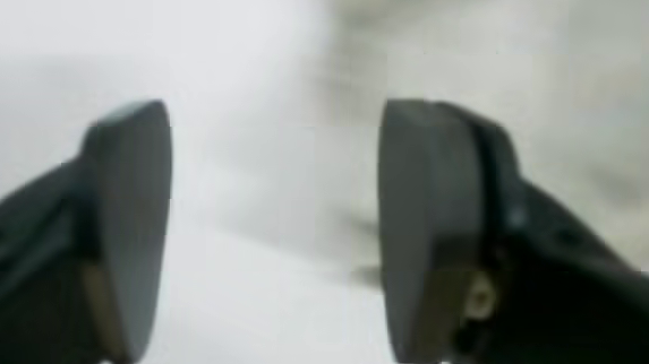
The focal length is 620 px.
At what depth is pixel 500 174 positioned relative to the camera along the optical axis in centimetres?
8.7

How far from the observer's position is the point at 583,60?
178mm

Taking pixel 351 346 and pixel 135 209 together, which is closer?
pixel 135 209

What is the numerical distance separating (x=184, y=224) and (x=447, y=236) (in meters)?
0.17

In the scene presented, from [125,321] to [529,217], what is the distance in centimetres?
6.2

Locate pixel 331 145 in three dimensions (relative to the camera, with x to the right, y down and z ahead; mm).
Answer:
(2, -13, 211)

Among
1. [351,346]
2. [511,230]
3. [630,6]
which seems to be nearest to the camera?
[511,230]

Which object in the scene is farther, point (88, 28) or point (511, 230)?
point (88, 28)

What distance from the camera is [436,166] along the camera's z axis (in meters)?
0.09

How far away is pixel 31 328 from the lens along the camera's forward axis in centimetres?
7.8

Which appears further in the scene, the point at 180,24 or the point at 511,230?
the point at 180,24

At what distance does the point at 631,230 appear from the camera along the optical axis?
18.8 cm

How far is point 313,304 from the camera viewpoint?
0.23 m

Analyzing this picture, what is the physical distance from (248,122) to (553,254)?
0.15m

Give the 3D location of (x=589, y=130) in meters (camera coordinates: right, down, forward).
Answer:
(0.077, -0.015, 0.183)

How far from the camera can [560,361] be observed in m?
0.08

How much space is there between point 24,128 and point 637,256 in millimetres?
224

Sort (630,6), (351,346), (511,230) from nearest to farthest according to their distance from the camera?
(511,230) → (630,6) → (351,346)

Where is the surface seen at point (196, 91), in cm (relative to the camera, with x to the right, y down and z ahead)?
(-4.6, -3.3, 21.9)

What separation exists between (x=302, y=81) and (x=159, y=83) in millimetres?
55

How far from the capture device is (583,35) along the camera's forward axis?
17.6 centimetres

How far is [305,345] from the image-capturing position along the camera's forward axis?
0.24m
